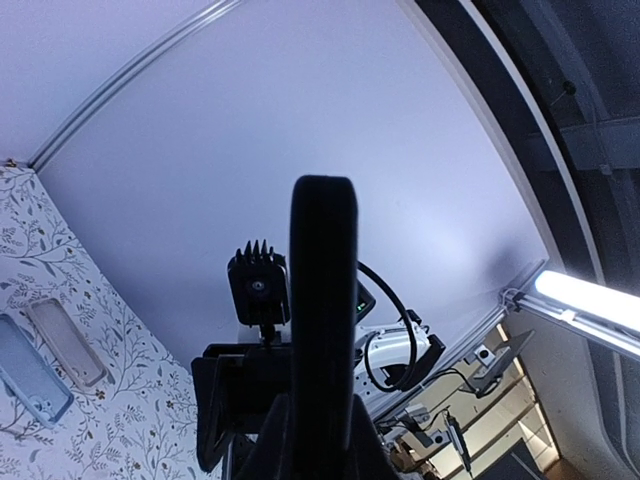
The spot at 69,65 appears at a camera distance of 0.45 m.
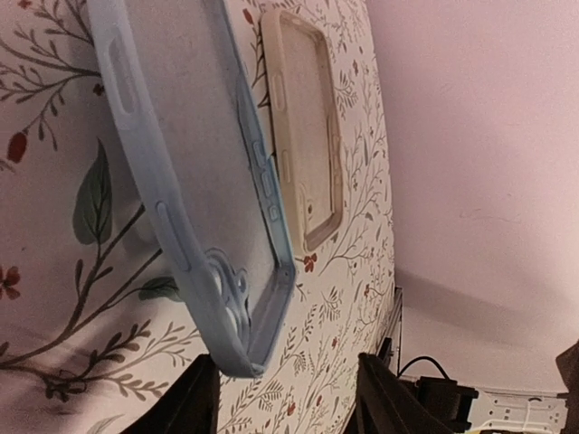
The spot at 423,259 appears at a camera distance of 0.50 m.
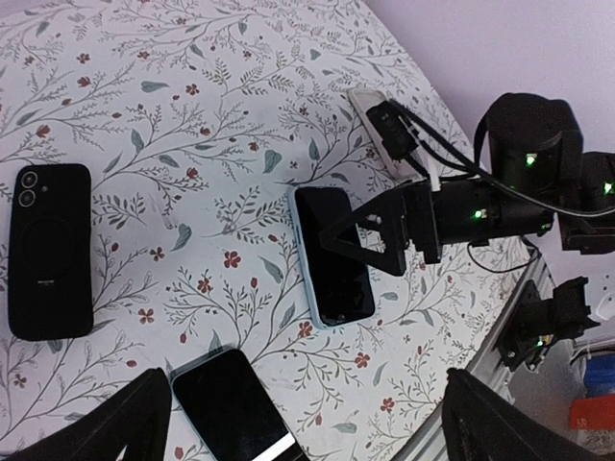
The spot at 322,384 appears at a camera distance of 0.29 m.
